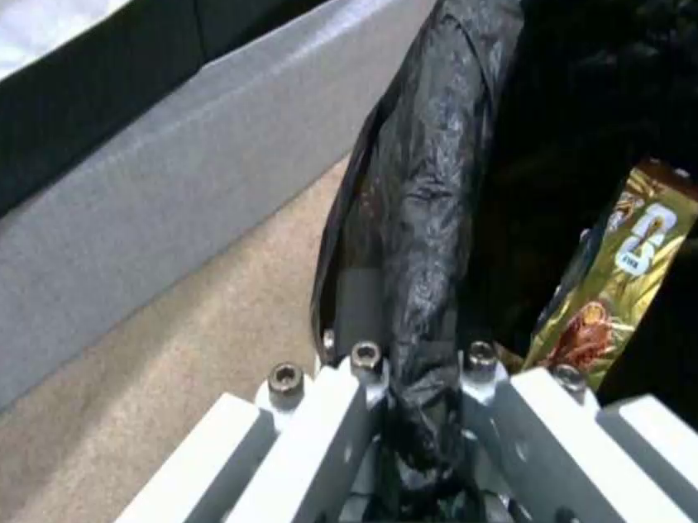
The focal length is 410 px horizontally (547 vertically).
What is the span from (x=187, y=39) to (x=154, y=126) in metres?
0.072

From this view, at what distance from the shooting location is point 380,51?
1.990 ft

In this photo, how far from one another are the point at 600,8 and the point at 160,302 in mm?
511

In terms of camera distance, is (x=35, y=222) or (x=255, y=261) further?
(x=255, y=261)

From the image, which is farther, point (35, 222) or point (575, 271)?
point (35, 222)

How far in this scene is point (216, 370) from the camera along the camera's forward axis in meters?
0.486

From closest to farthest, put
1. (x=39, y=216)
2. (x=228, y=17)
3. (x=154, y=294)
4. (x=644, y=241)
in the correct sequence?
(x=644, y=241)
(x=39, y=216)
(x=228, y=17)
(x=154, y=294)

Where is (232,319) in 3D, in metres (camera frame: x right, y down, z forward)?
(-0.147, 0.055, 0.519)

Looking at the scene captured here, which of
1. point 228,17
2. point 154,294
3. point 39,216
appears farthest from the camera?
point 154,294

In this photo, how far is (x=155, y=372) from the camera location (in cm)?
47.9

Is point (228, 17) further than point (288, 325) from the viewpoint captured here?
No

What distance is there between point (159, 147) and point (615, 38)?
1.289 feet

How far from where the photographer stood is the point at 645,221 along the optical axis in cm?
20.1

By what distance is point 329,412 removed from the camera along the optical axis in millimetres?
83

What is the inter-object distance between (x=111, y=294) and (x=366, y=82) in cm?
40.8

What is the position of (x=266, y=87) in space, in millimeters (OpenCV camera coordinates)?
(-96, -154, 476)

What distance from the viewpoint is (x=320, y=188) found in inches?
24.95

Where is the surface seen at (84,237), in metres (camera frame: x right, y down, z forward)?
(-0.263, -0.018, 0.406)

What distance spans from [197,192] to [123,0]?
0.693 ft

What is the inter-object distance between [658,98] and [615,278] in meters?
0.068

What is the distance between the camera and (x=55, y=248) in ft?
1.280

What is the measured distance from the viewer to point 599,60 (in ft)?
0.600

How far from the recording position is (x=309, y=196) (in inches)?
24.60
